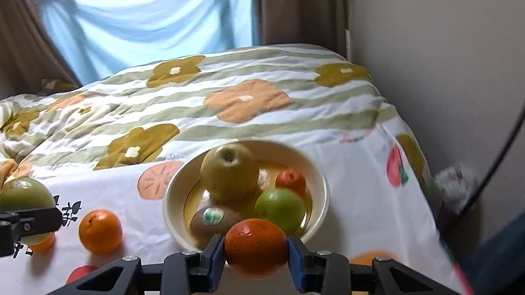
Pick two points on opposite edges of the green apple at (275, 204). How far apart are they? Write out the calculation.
Physical span: about 5.2 cm
Opposite edges: (260, 195), (302, 220)
Apparent span = sqrt((302 - 260)^2 + (220 - 195)^2) = 49 px
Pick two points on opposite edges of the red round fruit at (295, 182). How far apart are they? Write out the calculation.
Physical span: about 3.7 cm
Opposite edges: (278, 175), (306, 186)
Apparent span = sqrt((306 - 278)^2 + (186 - 175)^2) = 30 px
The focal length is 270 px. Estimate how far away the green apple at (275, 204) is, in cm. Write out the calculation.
Distance = focal length * physical span / apparent span = 270 * 5.2 / 49 = 28.7 cm
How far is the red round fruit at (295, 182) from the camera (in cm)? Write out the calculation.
Distance = focal length * physical span / apparent span = 270 * 3.7 / 30 = 33.3 cm
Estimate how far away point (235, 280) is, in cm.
27.5
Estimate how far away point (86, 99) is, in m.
1.060
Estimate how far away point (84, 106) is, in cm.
101.6
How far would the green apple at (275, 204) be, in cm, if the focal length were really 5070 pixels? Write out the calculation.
Distance = focal length * physical span / apparent span = 5070 * 5.2 / 49 = 538.0 cm
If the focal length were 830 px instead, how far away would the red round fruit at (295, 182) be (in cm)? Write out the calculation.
Distance = focal length * physical span / apparent span = 830 * 3.7 / 30 = 102.4 cm
